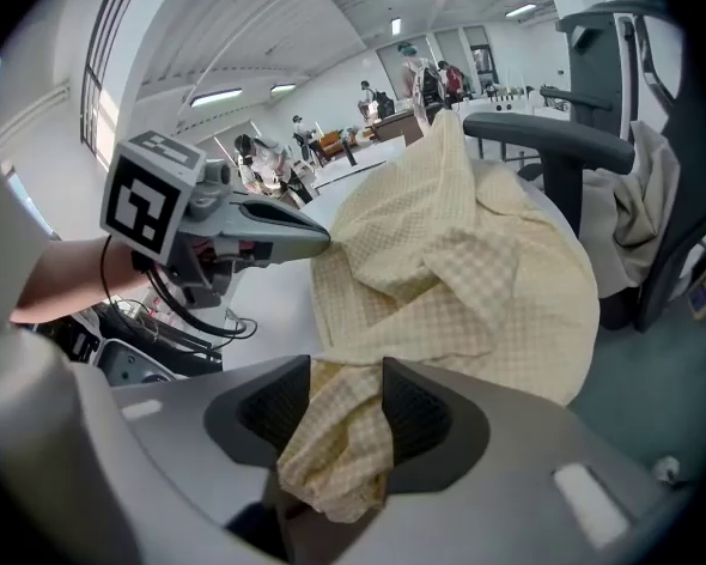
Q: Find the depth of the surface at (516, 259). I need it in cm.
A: 11.5 cm.
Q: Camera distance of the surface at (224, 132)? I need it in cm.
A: 305.6 cm.
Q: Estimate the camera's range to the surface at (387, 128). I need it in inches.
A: 94.7 in.
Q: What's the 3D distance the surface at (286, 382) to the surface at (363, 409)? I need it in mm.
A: 64 mm.
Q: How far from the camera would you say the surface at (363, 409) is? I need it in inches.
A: 4.2 in.
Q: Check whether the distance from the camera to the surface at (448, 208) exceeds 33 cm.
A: No.
